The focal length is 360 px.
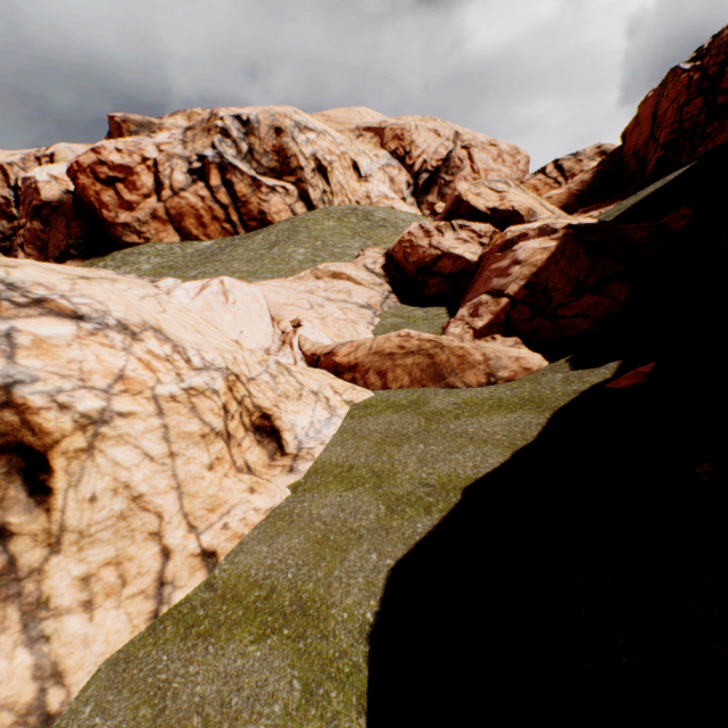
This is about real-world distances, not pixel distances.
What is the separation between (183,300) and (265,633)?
35.3ft

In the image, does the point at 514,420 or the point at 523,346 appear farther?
the point at 523,346

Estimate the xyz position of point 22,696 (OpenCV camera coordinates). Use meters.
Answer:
(-4.43, 4.31, 4.72)

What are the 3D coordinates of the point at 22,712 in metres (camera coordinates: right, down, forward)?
(-4.39, 4.47, 4.67)

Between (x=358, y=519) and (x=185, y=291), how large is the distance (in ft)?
33.6

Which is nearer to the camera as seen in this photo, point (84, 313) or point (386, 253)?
point (84, 313)

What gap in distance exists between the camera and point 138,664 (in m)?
5.28

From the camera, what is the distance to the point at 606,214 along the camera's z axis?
25234 millimetres

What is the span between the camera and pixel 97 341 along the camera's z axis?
21.1 feet

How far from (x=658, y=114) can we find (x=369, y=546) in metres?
44.0

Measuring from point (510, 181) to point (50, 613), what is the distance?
29.7 m

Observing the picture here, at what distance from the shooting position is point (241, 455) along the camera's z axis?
26.5 feet

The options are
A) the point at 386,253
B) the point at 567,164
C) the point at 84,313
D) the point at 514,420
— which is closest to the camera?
the point at 84,313

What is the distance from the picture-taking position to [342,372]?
12516 mm

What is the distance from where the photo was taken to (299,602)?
18.2 feet

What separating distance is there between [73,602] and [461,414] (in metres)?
8.11

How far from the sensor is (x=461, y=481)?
718cm

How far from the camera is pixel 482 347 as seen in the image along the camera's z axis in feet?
37.0

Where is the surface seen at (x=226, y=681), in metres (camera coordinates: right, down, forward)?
(-1.79, 4.16, 4.76)

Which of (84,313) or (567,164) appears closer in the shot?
(84,313)

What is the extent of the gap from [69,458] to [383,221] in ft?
129

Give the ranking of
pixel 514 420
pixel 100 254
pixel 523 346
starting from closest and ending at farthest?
pixel 514 420
pixel 523 346
pixel 100 254

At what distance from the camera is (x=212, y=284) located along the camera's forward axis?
13.5 meters
